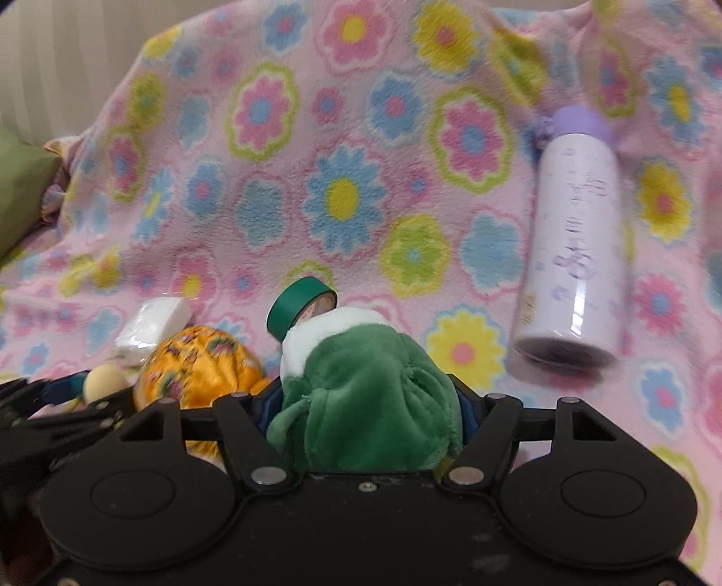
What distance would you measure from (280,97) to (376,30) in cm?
9.0

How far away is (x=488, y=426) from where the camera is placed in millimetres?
75

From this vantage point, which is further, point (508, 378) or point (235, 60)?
point (235, 60)

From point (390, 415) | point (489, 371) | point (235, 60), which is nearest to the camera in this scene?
point (390, 415)

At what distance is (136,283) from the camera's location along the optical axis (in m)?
0.270

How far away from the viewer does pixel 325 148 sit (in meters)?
0.227

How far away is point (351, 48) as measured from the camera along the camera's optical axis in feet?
0.656

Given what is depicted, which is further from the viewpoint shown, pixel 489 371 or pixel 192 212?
pixel 192 212

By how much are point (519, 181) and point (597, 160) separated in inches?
2.59

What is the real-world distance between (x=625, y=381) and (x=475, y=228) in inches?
5.66

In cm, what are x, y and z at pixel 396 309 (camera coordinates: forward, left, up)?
(23.0, -1.8, -0.7)

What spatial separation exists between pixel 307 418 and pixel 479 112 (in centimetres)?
23.2

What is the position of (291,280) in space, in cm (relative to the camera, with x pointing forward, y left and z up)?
(25.4, 6.0, 1.4)

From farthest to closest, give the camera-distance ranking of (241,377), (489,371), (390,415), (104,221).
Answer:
(104,221), (489,371), (241,377), (390,415)

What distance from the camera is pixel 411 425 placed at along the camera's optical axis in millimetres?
87

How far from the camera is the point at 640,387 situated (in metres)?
0.146

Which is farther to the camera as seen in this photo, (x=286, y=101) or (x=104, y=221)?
(x=104, y=221)

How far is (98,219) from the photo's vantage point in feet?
0.955

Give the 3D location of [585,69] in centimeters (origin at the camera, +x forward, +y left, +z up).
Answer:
(19.5, -18.5, 19.7)

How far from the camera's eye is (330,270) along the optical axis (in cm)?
24.9

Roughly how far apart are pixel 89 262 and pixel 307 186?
0.274 meters

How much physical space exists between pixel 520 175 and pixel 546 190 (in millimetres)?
44

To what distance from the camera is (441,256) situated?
9.01 inches
